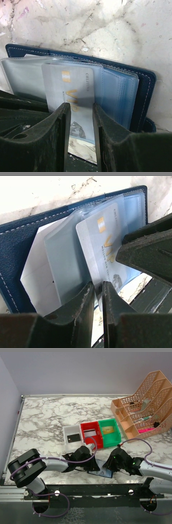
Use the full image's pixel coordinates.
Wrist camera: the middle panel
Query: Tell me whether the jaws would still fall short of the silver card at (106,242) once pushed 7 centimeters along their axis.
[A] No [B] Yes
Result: A
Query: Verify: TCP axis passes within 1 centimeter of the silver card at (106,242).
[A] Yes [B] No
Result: B
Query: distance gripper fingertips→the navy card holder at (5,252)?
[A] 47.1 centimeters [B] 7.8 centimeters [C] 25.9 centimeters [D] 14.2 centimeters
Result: B
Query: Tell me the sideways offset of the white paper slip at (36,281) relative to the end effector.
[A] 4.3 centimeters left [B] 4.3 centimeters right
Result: A
